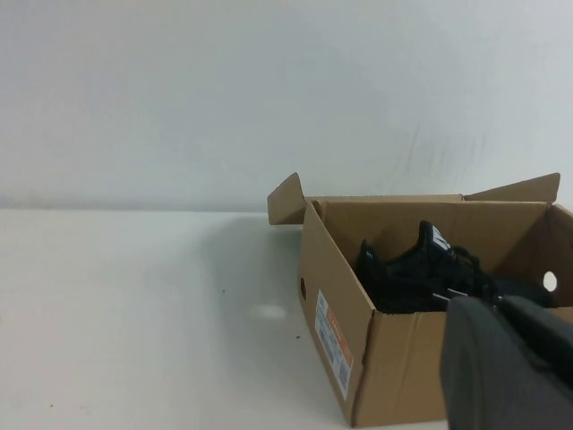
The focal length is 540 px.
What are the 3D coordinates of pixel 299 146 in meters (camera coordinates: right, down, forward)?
(0.024, -0.122, 0.822)

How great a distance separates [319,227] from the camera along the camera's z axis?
55.9 cm

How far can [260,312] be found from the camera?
2.034 feet

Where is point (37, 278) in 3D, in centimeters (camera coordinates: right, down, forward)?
(-28.6, 5.9, 63.7)

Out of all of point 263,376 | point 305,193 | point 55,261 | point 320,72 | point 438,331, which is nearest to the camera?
point 438,331

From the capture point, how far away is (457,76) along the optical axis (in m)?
0.808

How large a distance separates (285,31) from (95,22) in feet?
0.787

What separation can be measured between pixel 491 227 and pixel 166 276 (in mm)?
398

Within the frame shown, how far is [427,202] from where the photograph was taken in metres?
0.629

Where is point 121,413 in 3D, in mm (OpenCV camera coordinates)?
(-139, 161, 471)

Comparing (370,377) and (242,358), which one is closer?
(370,377)

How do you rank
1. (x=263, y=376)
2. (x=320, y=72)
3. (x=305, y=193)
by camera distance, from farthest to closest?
(x=305, y=193)
(x=320, y=72)
(x=263, y=376)

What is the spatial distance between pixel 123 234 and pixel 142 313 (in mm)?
185

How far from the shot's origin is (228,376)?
0.522 metres

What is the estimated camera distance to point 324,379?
0.533 metres

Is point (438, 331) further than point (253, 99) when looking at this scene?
No

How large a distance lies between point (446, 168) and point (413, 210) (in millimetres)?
298

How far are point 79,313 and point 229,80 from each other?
0.367m

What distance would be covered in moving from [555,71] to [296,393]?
0.648 m

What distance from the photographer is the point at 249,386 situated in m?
0.514

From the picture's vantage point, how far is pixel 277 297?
25.54 inches

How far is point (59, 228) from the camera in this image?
0.744m
